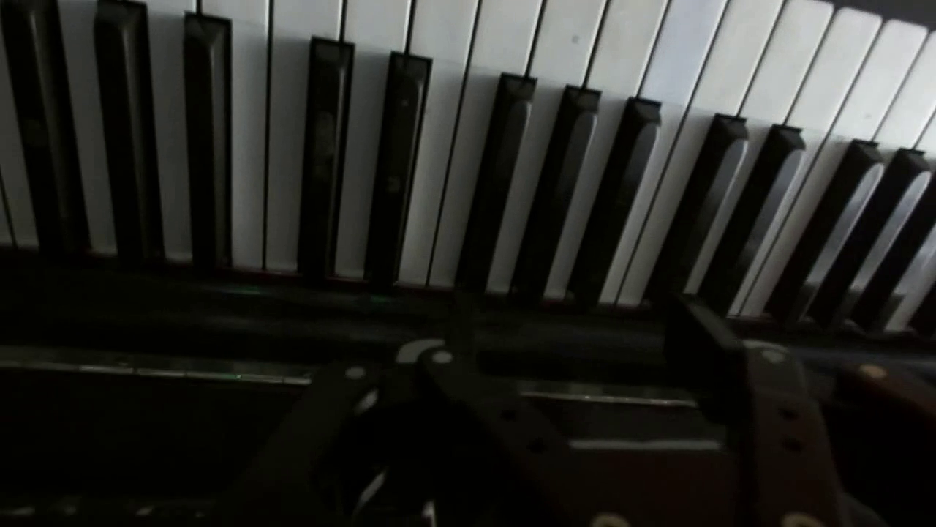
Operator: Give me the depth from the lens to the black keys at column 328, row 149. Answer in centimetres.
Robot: 19.9 centimetres.
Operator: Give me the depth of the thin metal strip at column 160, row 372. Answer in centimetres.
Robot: 19.1 centimetres.
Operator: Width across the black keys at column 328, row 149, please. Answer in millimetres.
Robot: 14 millimetres.
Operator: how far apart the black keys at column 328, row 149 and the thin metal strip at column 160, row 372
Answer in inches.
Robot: 3.9 inches.
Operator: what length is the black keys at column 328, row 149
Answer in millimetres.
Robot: 94 millimetres.
